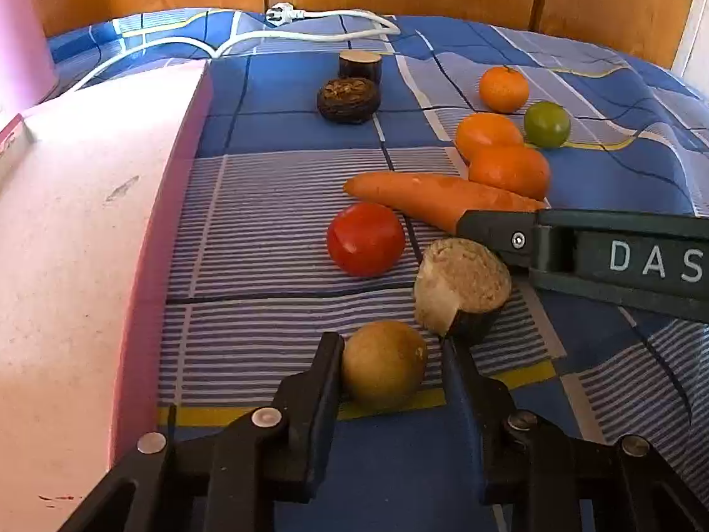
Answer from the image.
1. Is the carrot @ 424,197 supposed to come closer to the camera or go farther from the camera to get to the round tan fruit @ 384,369?
(A) farther
(B) closer
B
2. which direction does the pink tray @ 168,216 need to be dragged to reach the round tan fruit @ 384,369, right or left?
(A) right
(B) left
A
3. Which way across the photo must the carrot @ 424,197 be dragged so that it reaches the pink tray @ 168,216? Pick right or left.
(A) right
(B) left
B
4. Is the tomato @ 366,239 narrow enough to fit in a gripper that opens to 1.7 in?
(A) Yes
(B) No
A
5. Which direction in the image, down or up, should the round tan fruit @ 384,369 be moved toward the carrot @ 424,197?
(A) up
(B) down
A
